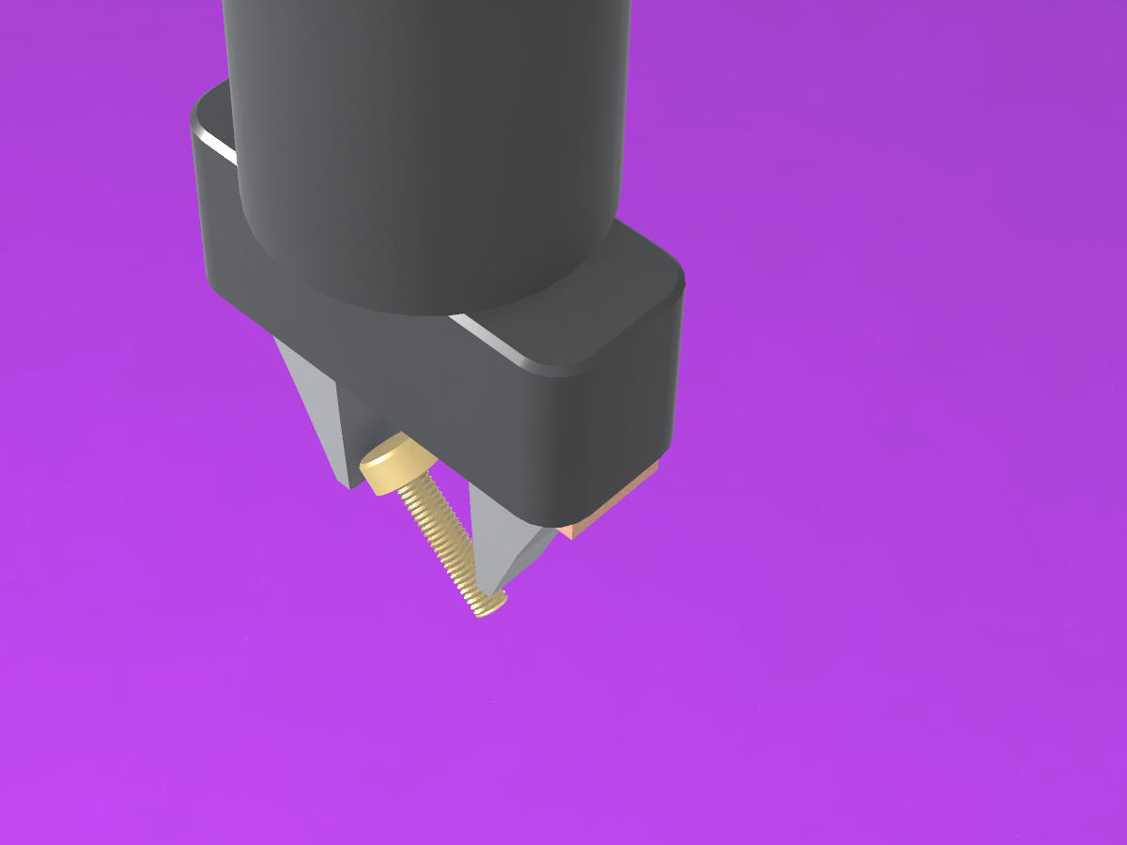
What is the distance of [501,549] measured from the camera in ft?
1.71

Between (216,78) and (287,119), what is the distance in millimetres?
1897

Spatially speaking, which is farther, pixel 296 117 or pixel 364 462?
pixel 364 462

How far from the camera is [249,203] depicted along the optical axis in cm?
46.6

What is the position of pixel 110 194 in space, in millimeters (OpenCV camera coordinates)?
(-366, -184, 2207)

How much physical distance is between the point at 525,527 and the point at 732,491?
1.50 metres

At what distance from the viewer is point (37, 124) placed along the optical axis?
7.424ft

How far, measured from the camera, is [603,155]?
455 millimetres

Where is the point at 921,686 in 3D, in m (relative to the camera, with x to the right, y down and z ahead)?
(0.247, 0.182, 1.886)

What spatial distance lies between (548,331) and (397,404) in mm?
46

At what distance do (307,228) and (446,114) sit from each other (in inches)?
1.56

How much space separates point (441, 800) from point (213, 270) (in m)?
1.33

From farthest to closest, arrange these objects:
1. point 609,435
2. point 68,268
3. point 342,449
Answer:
point 68,268
point 342,449
point 609,435

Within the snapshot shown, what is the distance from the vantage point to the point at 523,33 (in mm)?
417

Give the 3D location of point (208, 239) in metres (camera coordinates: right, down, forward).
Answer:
(-0.066, -0.034, 0.512)

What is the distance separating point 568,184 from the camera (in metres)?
0.45

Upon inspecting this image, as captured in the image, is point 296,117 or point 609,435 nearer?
point 296,117

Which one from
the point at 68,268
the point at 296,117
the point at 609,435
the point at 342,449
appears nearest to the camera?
the point at 296,117

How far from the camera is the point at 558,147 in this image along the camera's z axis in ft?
1.45

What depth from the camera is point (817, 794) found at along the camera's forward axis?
182.7 centimetres

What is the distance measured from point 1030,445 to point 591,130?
5.330 feet

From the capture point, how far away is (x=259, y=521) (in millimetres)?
1982
